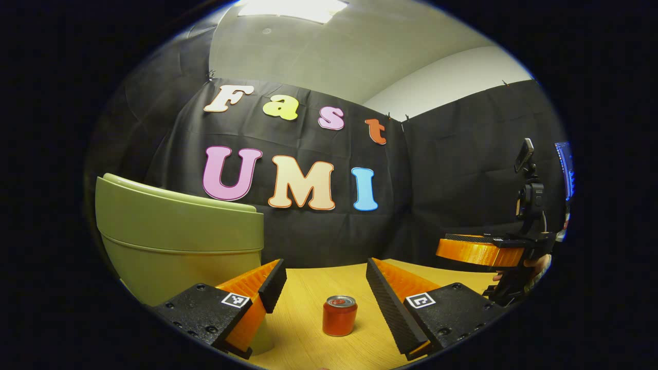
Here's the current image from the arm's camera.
sensor-to-point at x=456, y=174 distance: 745 mm
the point at x=317, y=74 distance to camera: 1685 mm
the point at x=424, y=152 z distance from camera: 1001 mm
spatial distance the point at x=317, y=74 to the point at x=456, y=174: 2082 mm
